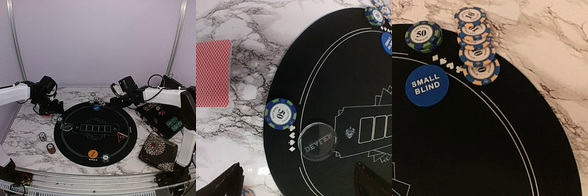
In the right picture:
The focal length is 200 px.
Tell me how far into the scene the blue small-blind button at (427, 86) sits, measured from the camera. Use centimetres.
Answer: Somewhere near 21.0 centimetres.
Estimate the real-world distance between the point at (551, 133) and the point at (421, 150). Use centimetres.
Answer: Around 13.2 centimetres, point to point.
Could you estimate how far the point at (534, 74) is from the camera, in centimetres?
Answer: 22.5 centimetres or so.
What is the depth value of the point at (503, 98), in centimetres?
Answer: Close to 21.2 centimetres.
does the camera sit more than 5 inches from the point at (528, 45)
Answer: yes
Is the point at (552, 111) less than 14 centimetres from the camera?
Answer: no
